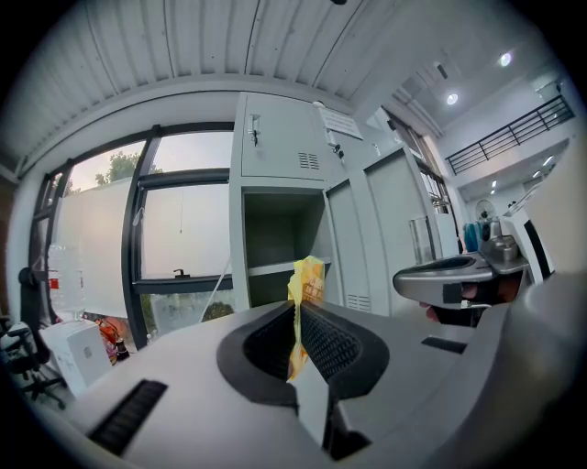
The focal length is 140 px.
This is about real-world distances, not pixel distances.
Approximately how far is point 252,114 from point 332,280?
0.63 metres

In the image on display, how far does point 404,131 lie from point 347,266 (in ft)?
16.63

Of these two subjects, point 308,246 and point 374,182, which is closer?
point 374,182

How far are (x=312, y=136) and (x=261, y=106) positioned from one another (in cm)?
23.0

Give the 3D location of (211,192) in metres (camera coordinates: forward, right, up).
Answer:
(0.955, -0.645, 0.319)

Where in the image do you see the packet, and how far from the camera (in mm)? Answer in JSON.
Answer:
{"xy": [305, 284], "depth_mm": 118}

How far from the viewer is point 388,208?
262mm

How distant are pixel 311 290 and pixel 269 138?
453 millimetres

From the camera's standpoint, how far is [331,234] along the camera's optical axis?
386 millimetres

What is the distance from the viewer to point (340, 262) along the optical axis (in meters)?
0.37

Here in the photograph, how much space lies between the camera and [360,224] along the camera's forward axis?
30.9 cm

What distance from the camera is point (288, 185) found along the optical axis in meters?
0.37

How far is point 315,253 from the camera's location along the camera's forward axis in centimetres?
53.0

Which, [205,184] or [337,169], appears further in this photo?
[205,184]

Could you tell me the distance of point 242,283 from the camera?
28.6cm

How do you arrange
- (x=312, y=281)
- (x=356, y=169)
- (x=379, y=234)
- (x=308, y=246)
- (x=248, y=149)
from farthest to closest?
(x=308, y=246)
(x=248, y=149)
(x=356, y=169)
(x=379, y=234)
(x=312, y=281)

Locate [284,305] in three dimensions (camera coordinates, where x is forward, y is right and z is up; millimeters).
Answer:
(99, -8, -55)

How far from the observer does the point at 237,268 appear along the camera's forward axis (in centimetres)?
28.9
